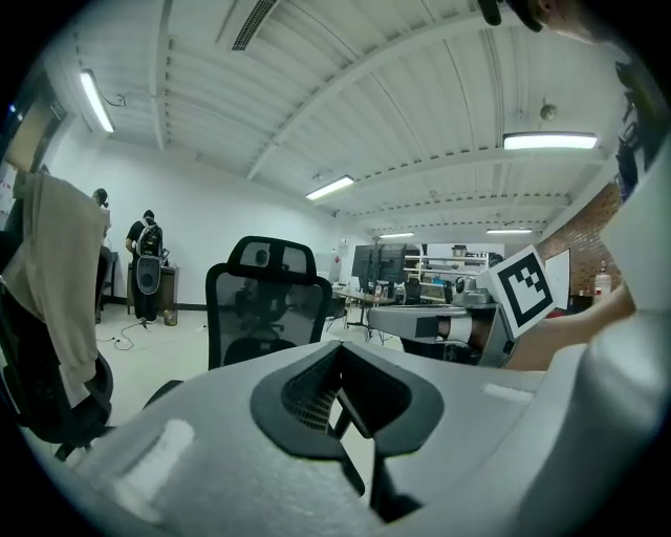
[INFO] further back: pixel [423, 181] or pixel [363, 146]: Pixel [423, 181].
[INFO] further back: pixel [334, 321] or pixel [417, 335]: Pixel [334, 321].
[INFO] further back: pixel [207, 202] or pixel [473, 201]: Pixel [473, 201].
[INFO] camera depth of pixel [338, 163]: 2.52 m.
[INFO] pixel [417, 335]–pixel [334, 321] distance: 3.28 m.
